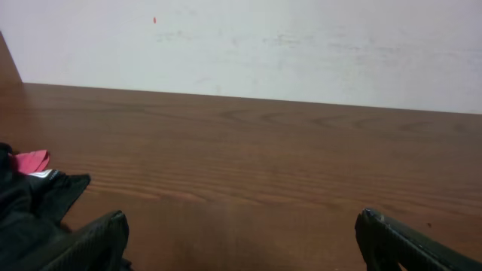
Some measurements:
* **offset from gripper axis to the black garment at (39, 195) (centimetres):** left 24.9, then down 12.4
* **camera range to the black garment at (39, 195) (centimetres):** 29.6
